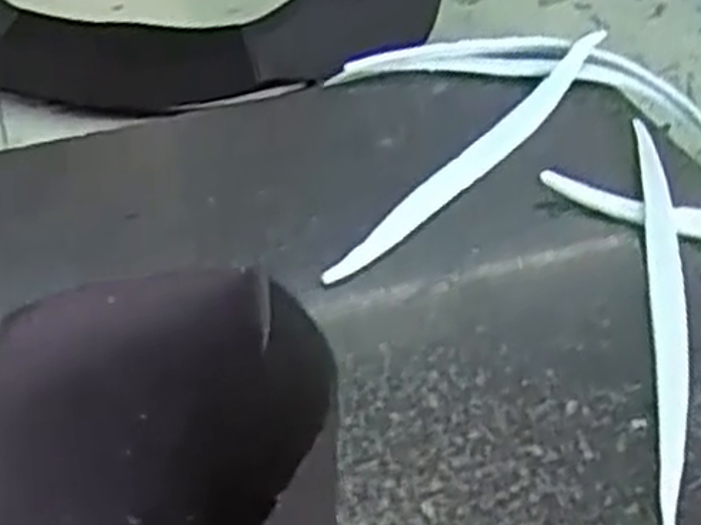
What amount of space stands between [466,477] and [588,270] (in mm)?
107

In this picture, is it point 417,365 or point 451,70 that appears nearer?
point 417,365

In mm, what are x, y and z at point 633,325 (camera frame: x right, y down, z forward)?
(95, 21, 350)

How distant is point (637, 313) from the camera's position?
35.6 cm

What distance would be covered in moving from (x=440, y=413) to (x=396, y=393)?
0.015m

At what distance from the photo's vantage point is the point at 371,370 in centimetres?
32.8

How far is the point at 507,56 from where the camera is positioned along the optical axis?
473 mm

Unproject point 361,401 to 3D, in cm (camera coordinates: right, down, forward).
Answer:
(0.3, 4.3, 31.5)

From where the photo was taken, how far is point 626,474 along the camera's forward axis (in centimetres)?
30.3

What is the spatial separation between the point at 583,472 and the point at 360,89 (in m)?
0.225

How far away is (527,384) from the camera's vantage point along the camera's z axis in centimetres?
32.5

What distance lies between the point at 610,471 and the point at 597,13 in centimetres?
36.1

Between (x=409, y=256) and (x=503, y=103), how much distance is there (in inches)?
4.34

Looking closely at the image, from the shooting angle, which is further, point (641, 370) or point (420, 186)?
point (420, 186)

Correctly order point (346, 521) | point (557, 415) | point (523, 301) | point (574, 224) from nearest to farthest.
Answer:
point (346, 521)
point (557, 415)
point (523, 301)
point (574, 224)

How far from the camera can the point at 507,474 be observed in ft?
0.989

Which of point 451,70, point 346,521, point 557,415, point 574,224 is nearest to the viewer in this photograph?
point 346,521

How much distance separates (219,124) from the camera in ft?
1.489

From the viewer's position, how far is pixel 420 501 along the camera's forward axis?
29.3 cm

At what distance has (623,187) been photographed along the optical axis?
0.404 m

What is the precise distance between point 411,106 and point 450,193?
2.34 inches

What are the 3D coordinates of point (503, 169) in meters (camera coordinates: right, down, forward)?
(0.062, -0.038, 0.418)

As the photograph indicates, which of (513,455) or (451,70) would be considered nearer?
(513,455)
